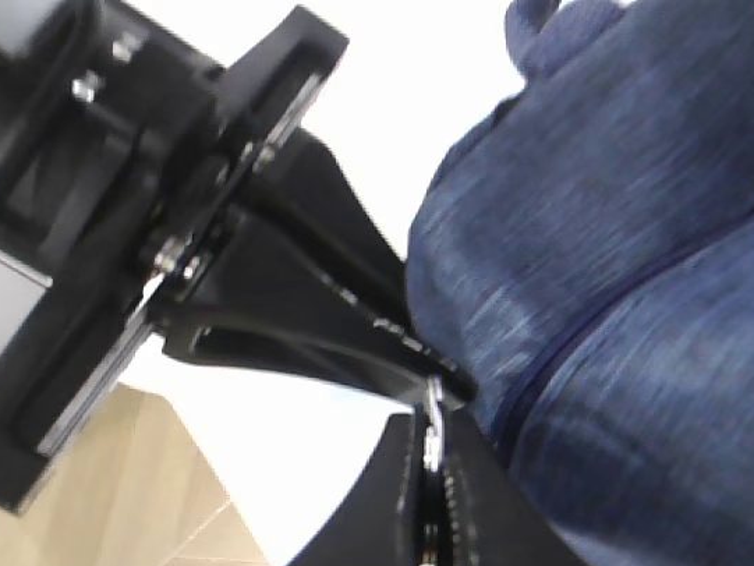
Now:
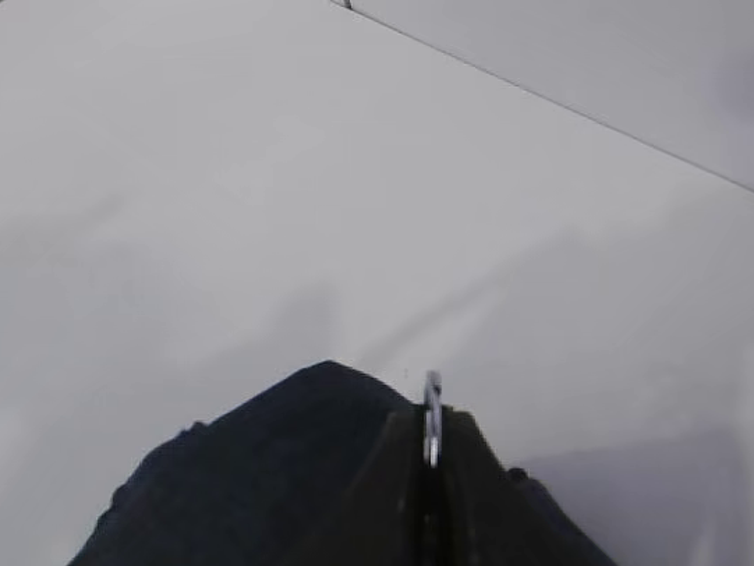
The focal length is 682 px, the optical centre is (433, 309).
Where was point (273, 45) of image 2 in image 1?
out of view
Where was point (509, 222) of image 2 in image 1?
out of view
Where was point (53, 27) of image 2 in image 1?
out of view
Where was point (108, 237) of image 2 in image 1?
out of view
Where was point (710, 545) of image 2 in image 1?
out of view
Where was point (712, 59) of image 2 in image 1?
out of view
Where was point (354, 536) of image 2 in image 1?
on the gripper
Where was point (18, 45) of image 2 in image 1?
out of view
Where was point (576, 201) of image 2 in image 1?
out of view
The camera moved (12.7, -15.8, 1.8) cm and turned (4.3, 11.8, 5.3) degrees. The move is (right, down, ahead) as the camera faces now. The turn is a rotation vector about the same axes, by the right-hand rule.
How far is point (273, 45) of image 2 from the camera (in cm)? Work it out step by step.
Same point in image 1: out of view, so can't triangulate
Estimated depth ≈ 51.4 cm
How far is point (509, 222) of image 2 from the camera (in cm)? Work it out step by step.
Same point in image 1: out of view, so can't triangulate
Estimated depth ≈ 40.5 cm
